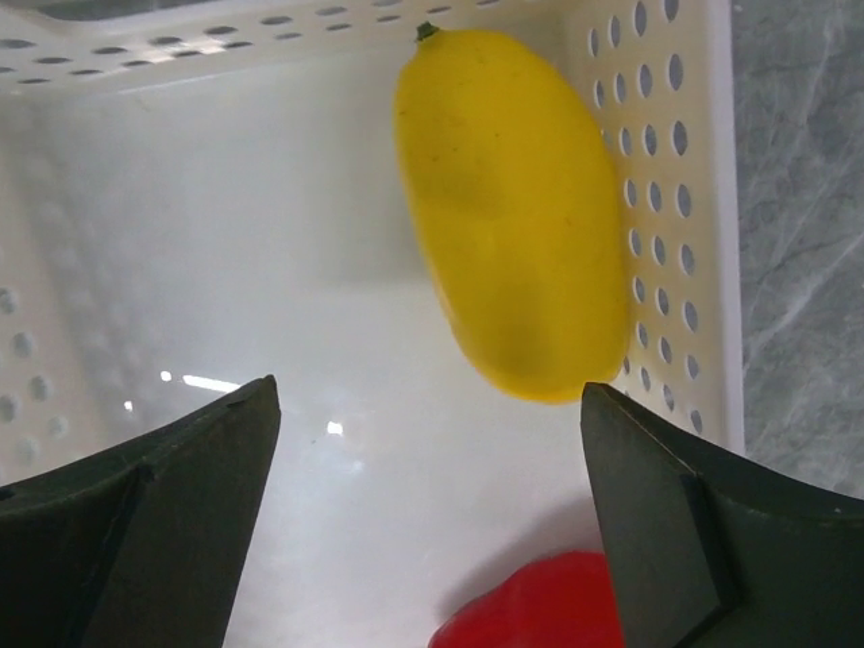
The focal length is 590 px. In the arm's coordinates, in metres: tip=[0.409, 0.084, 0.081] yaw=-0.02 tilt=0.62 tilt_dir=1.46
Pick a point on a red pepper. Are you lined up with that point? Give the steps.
Red pepper: at (551, 608)
Where the gripper would land if it went straight down: (427, 325)
Error right in the picture ≈ 0.042 m
Error up in the picture ≈ -0.097 m
Picture right, in the arm's axes = (cos(yaw), sin(yaw)) = (cos(-0.02), sin(-0.02)) = (1.000, -0.020)
Picture up, in the arm's axes = (-sin(yaw), cos(yaw)) = (0.020, 1.000)
Move = error right × picture right + error up × picture up = 0.042 × (1.000, -0.020) + (-0.097) × (0.020, 1.000) = (0.040, -0.098) m
Target = tip + move = (0.409, 0.084) + (0.040, -0.098) = (0.449, -0.014) m
Distance to move = √(0.040² + (-0.098)²) = 0.106 m
Lined up (within 0.02 m)? 0.106 ≥ 0.02, so no
